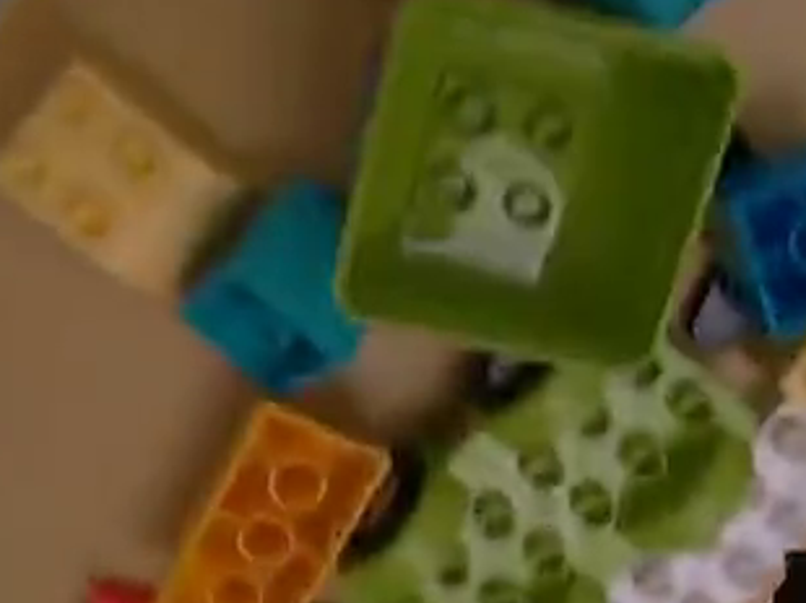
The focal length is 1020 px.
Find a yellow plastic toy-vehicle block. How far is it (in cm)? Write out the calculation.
Pixel: (266, 541)
Opposite edges: (207, 507), (329, 572)
Size in pixels = sqrt((329 - 207)^2 + (572 - 507)^2) = 138 px
Actual size: about 3.2 cm
Depth = focal length * actual size / size in pixels = 1020 * 3.2 / 138 = 23.7 cm
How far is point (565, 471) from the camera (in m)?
0.23
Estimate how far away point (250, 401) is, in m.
0.25
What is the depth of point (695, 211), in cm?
18.8
